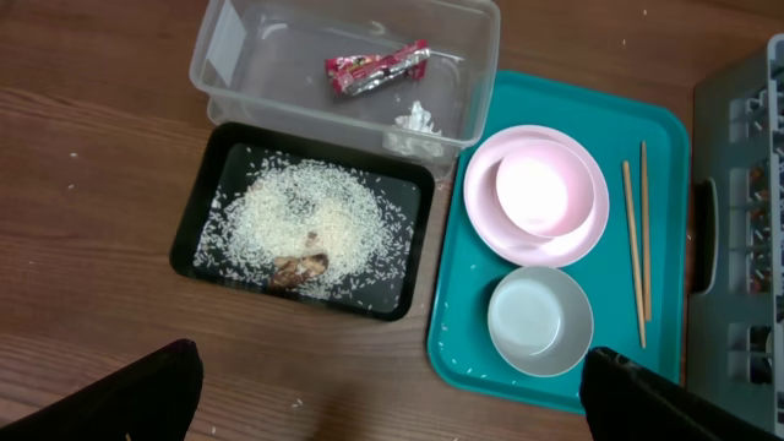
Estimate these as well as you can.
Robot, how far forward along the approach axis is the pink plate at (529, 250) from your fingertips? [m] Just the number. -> 0.354
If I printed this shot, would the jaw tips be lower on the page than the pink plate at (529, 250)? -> yes
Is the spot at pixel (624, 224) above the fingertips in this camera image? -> yes
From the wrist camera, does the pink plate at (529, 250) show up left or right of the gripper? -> right
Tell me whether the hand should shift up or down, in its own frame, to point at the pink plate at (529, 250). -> down
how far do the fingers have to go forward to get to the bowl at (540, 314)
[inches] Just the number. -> 12.2
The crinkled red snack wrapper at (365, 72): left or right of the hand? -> left
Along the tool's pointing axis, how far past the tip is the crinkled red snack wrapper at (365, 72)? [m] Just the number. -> 0.444
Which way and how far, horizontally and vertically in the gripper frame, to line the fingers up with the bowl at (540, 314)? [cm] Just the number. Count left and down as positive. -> [-17.8, 23.9]
